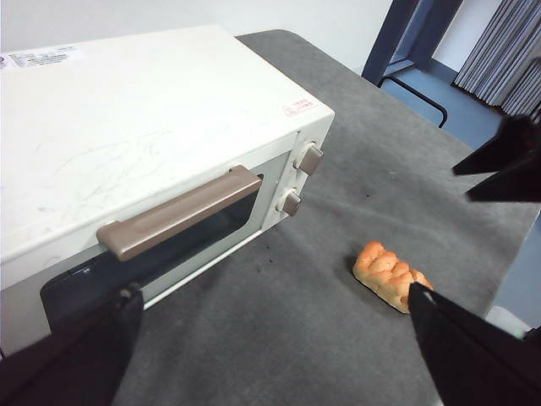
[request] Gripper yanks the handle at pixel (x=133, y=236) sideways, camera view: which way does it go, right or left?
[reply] Right.
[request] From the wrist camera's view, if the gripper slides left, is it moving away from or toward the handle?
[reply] Toward.
